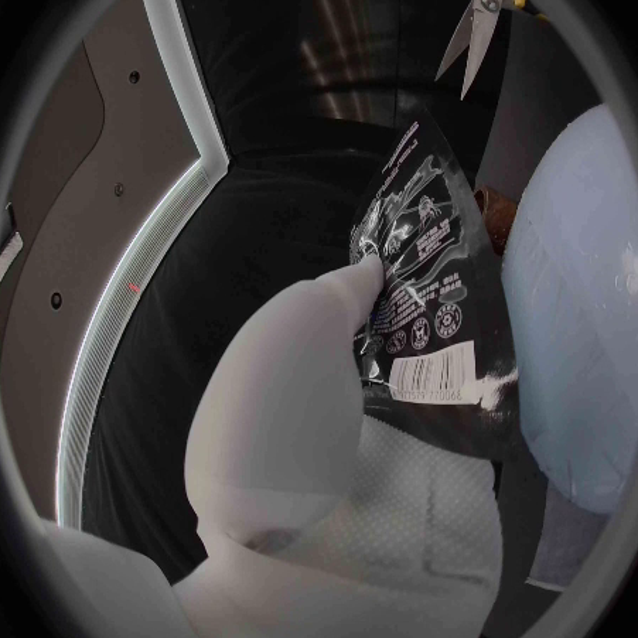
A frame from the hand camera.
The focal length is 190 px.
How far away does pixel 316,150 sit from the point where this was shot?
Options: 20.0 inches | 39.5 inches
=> 39.5 inches
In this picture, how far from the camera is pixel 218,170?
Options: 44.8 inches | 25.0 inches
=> 44.8 inches
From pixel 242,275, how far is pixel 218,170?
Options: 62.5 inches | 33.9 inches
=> 33.9 inches
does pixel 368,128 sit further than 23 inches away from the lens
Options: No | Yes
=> Yes
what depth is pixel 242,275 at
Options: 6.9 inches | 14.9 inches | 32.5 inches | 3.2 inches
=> 32.5 inches
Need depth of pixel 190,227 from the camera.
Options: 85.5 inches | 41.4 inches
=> 41.4 inches
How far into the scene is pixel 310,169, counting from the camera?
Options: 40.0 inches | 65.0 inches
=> 40.0 inches
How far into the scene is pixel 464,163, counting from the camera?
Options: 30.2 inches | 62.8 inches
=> 30.2 inches
